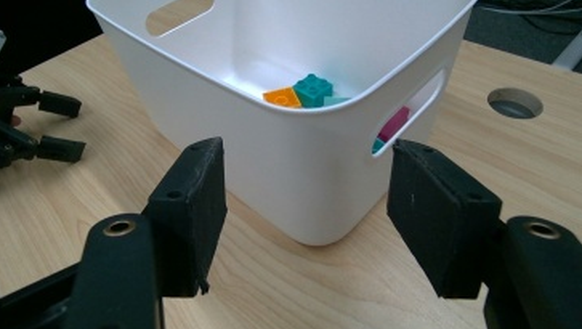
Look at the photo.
The spot at pixel (273,28) is how far from the spot at pixel (222,93)?
A. 0.241 metres
B. 0.486 metres
C. 0.120 metres
A
The spot at pixel (135,211) is how far from the spot at pixel (201,315)?
A. 0.380 metres
B. 0.176 metres
C. 0.259 metres
D. 0.120 metres
D
The spot at pixel (250,12) is how far from the spot at pixel (332,219)?
A. 0.269 metres
B. 0.145 metres
A
I want to know how far the spot at pixel (250,12) is from the camera.
A. 0.178 metres
B. 0.386 metres
B
Is the spot at pixel (135,211) at a shallower depth than the spot at pixel (201,315)?
A. Yes
B. No
B
how about the spot at pixel (569,63), is it farther than 2 metres from the camera
A. No
B. Yes
A
What's the distance from my viewpoint to the spot at pixel (332,219)?
A. 0.157 metres
B. 0.231 metres
B
